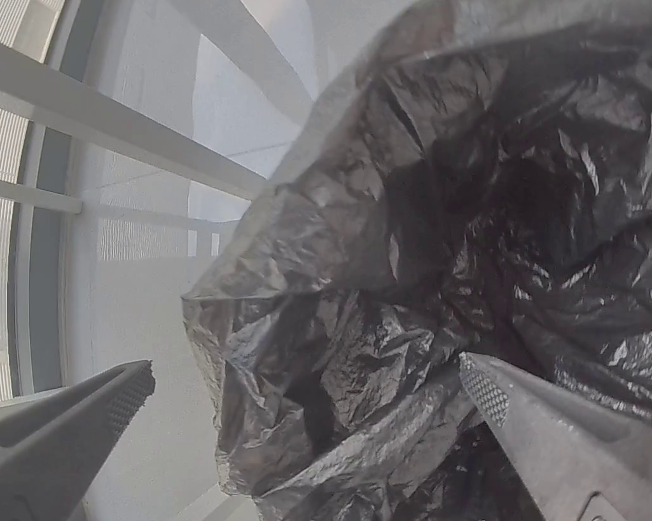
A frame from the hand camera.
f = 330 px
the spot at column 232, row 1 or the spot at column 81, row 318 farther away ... The spot at column 81, row 318
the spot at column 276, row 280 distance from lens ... 93 mm
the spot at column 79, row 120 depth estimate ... 145 mm
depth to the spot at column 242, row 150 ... 384 mm
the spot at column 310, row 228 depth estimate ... 92 mm
